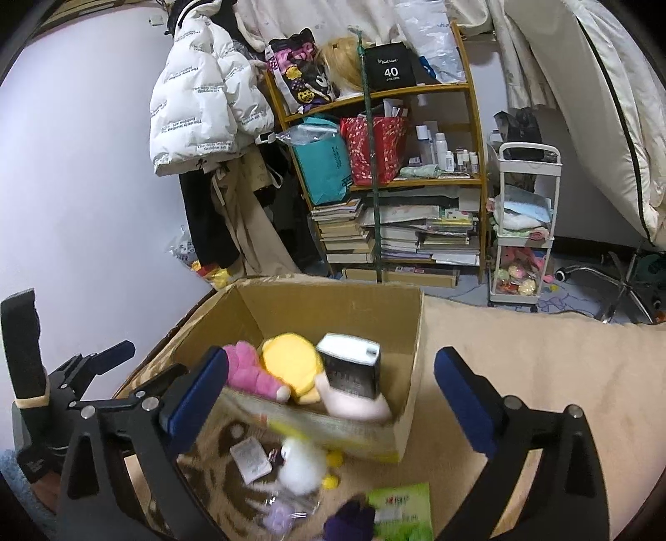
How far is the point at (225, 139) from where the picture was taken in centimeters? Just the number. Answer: 66.8
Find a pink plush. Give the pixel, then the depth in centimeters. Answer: (249, 370), 26.3 cm
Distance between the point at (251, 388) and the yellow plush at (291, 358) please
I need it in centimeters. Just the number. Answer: 6.0
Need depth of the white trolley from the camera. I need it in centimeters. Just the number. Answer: 58.6
